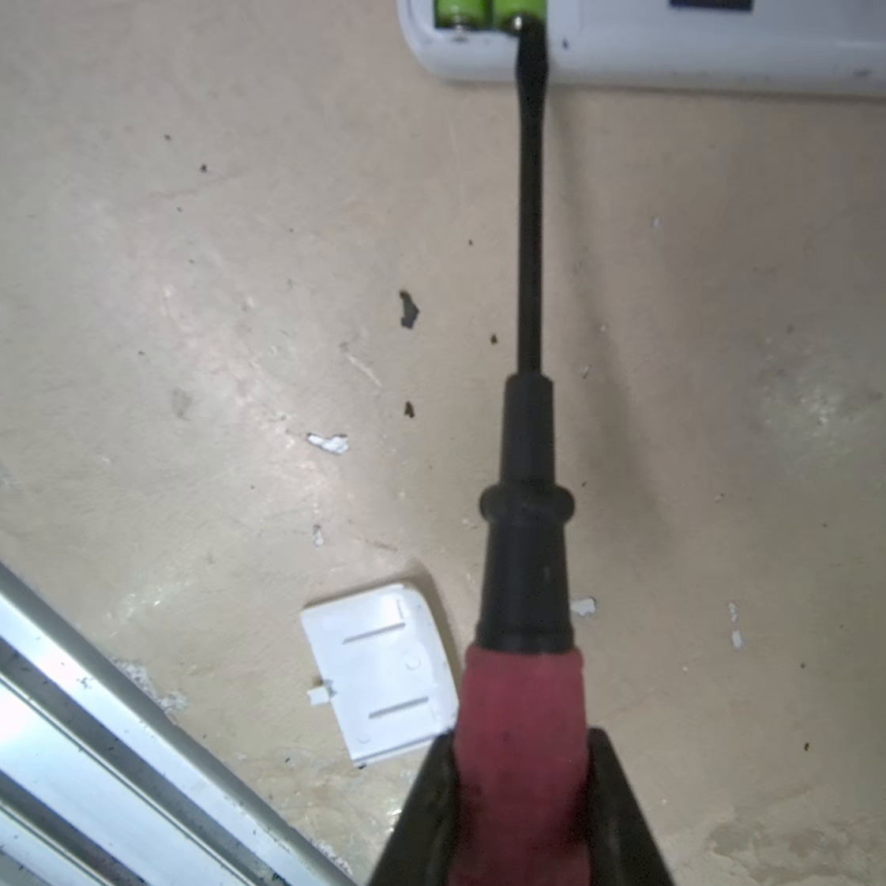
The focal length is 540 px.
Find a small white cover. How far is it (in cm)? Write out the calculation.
Position in the image: (377, 673)
Endpoints: (353, 591), (401, 752)
Apparent size = √((401 − 353)² + (752 − 591)²) = 168 px
Actual size ≈ 4.9 cm
Distance from the camera = focal length × actual size ÷ apparent size = 540 × 4.9 ÷ 168 = 15.8 cm
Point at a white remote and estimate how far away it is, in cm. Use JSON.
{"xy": [752, 49], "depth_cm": 10.8}
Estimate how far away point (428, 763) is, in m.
0.085
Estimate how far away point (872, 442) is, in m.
0.152
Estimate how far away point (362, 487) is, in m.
0.138
